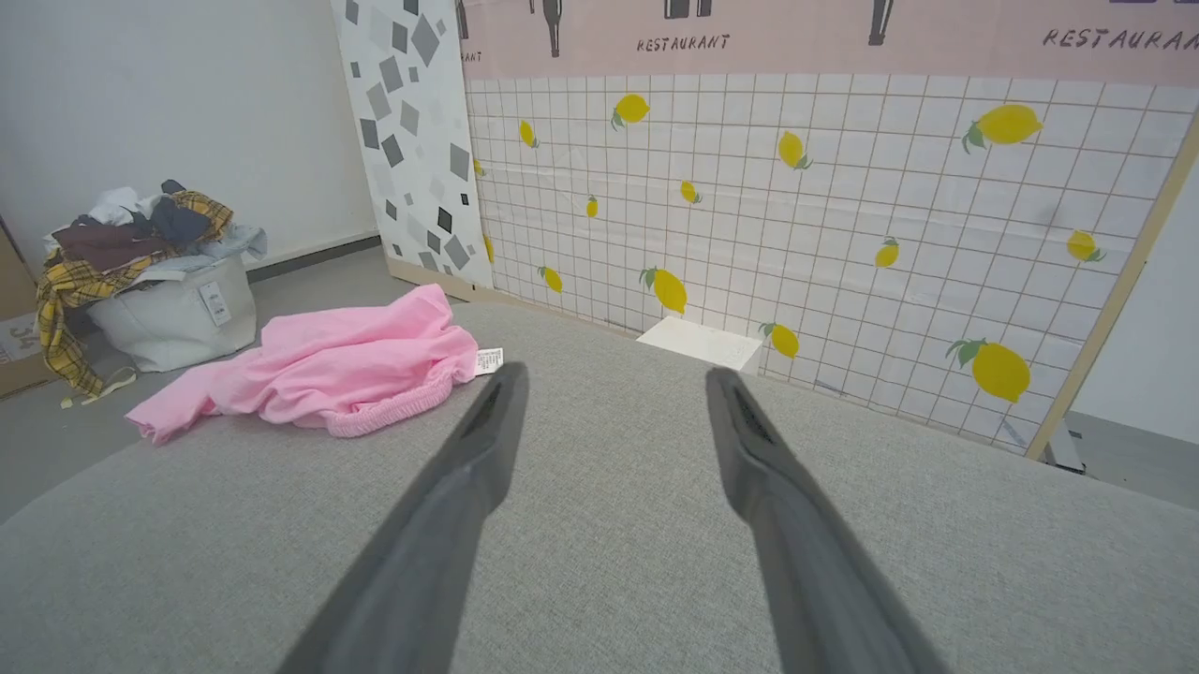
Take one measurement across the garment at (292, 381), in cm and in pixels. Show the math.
Physical size ≈ 30.5 cm
Edge pixels: (127, 417), (475, 342)
Size in the image = √((475 - 127)² + (417 - 342)²) = 356 px
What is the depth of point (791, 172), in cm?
77.9
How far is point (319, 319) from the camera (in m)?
0.424
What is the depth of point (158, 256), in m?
1.073
